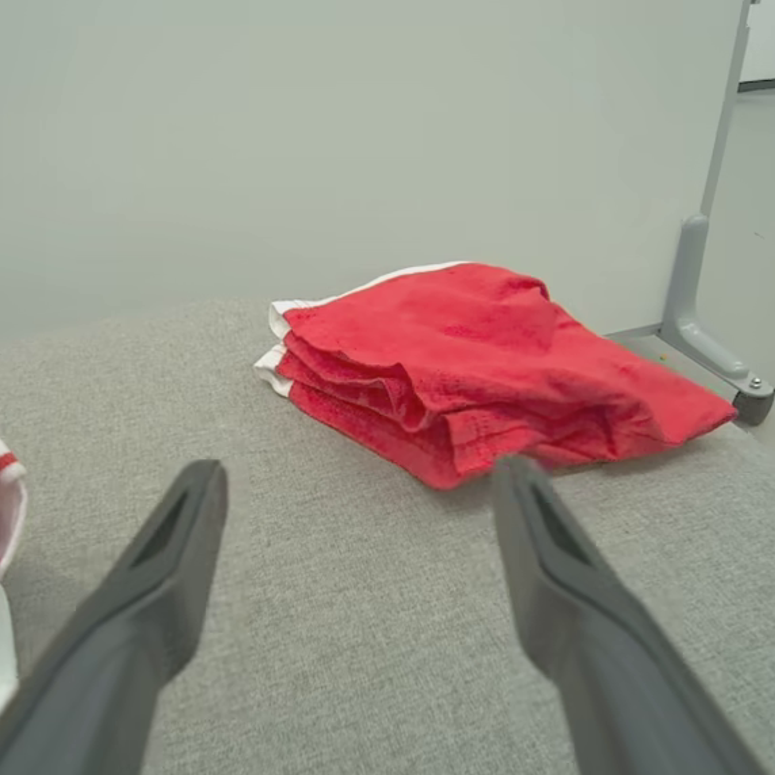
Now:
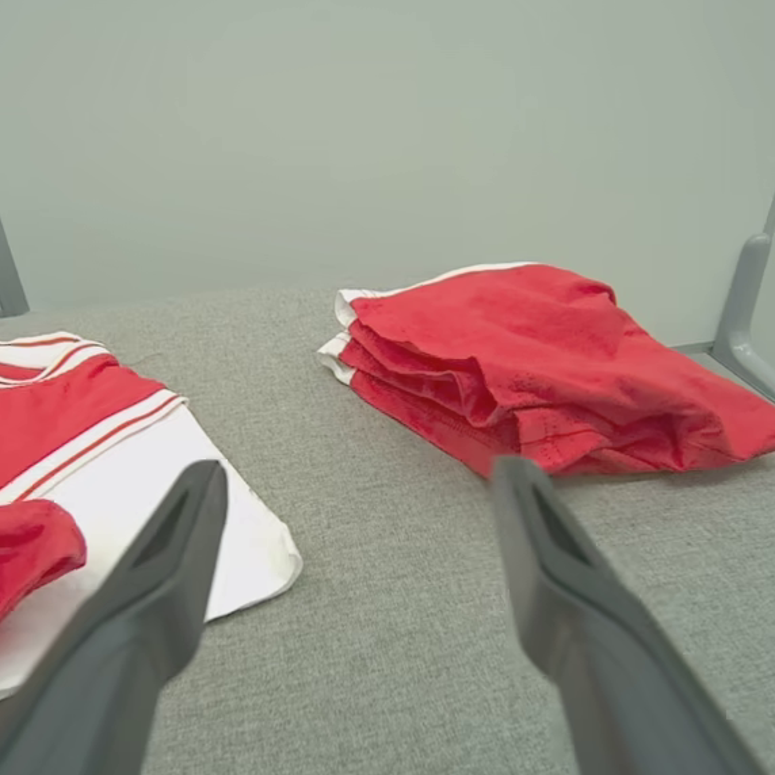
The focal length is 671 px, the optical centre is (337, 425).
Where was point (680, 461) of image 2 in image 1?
[615, 450]
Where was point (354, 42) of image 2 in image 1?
[282, 50]
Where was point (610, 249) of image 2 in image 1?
[545, 243]
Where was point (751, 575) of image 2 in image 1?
[688, 558]
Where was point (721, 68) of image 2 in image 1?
[645, 55]
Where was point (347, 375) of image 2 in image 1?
[285, 388]
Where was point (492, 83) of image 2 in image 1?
[423, 83]
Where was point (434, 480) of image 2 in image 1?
[374, 487]
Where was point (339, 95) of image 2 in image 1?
[271, 104]
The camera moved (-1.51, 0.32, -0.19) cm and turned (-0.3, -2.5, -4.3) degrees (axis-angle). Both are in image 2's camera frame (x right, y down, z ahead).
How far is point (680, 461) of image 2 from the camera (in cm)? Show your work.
In image 1: (615, 450)
Lens distortion: small
Corrected for the turn = (615, 450) rotated by (0.3, 2.5, 4.3) degrees = (647, 469)
Shift in x = 647 - 680 = -33 px
Pixels from centre = 647 - 337 = 310 px
Depth = (focal length * move right - pixels from centre * move ahead) / shift = (671 * (-1.51) - 310 * (-0.19)) / (-33) = (-1013.21 - (-58.9)) / (-33) = -954.31 / (-33) = 28.9 cm
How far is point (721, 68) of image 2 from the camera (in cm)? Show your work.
In image 1: (645, 55)
Lens distortion: too large to triangulate
Depth by eye: about 76.3 cm
